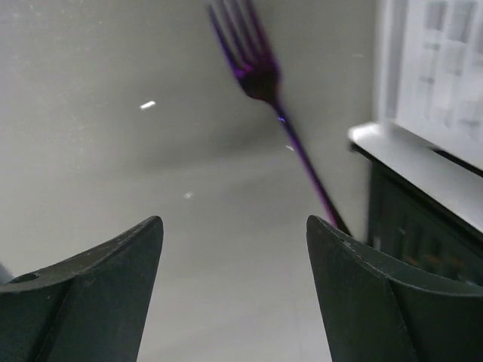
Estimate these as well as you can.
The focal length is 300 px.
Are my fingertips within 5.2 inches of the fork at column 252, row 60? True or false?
True
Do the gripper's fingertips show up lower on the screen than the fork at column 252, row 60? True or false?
True
